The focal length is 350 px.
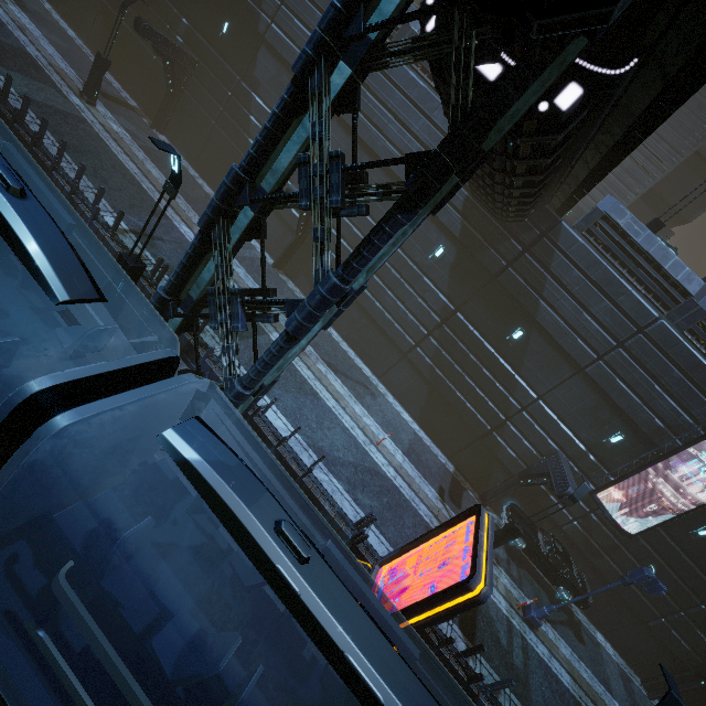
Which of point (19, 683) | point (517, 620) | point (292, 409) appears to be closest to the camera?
point (19, 683)

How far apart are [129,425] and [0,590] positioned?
2882 mm

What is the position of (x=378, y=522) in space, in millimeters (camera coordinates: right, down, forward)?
(939, 6131, 12781)

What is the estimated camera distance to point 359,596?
493 cm

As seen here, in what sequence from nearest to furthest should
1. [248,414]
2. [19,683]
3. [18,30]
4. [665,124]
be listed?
[19,683]
[248,414]
[18,30]
[665,124]

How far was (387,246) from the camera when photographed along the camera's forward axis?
229 inches

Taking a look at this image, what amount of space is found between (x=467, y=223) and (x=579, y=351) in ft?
26.4

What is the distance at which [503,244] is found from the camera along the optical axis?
16766mm

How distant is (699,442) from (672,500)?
3297mm

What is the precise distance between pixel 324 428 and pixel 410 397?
24.6ft

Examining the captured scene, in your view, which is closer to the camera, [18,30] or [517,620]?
[517,620]

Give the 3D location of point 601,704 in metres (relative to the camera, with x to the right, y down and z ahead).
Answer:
(10.36, 14.63, 14.70)

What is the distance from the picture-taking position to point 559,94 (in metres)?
5.39

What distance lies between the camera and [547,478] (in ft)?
54.5

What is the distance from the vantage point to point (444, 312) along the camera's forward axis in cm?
1842

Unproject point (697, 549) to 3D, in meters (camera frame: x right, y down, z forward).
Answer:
(16.05, 9.17, 16.44)

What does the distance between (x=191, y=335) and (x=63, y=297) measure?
7.91 metres

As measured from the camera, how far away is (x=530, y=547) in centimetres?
1680

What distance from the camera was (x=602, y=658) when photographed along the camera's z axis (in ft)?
56.6

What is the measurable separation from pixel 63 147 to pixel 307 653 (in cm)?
1729

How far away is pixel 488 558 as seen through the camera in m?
6.84
